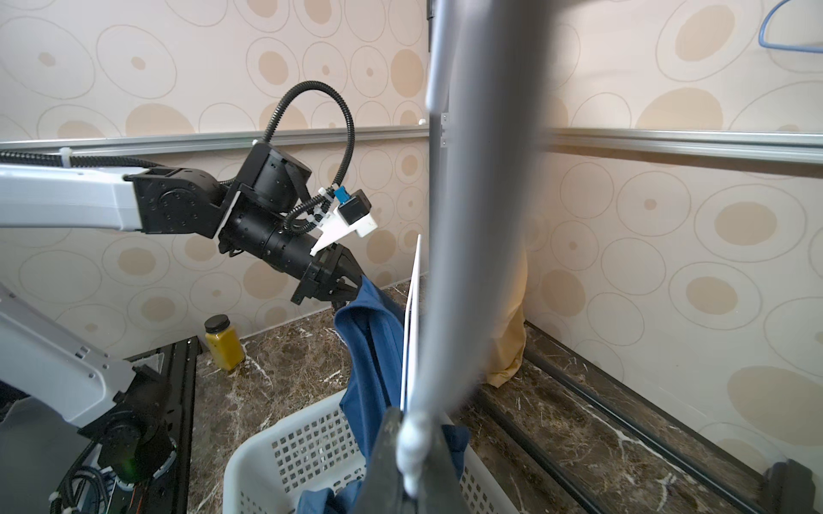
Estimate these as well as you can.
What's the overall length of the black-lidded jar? It's 11.4 centimetres long.
